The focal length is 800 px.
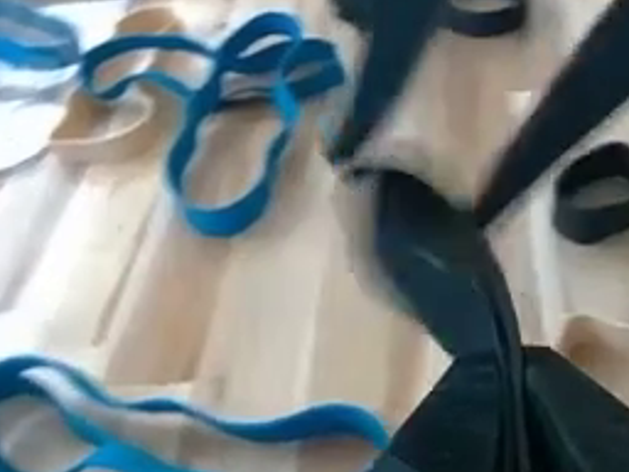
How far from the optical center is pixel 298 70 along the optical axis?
44.5 cm

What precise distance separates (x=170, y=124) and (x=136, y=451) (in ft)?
0.71

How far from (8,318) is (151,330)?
0.07m

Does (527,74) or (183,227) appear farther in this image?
(527,74)

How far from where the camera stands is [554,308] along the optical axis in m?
0.29

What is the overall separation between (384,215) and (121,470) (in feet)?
0.61

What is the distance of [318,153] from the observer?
1.316ft

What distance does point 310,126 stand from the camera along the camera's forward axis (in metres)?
0.42

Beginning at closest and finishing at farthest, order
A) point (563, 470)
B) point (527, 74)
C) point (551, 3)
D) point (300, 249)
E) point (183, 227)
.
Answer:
point (563, 470) → point (300, 249) → point (183, 227) → point (527, 74) → point (551, 3)

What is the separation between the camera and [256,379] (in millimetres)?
303

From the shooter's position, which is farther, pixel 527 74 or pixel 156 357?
pixel 527 74

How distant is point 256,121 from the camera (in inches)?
17.15

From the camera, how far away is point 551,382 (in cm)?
8.9

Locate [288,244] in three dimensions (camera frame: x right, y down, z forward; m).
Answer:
(-0.010, 0.004, 0.357)

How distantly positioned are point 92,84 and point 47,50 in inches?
1.94

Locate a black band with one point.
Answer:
(431, 256)

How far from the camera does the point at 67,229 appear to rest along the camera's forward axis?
39.9 centimetres

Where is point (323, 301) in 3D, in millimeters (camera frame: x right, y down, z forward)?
(5, 26, 326)
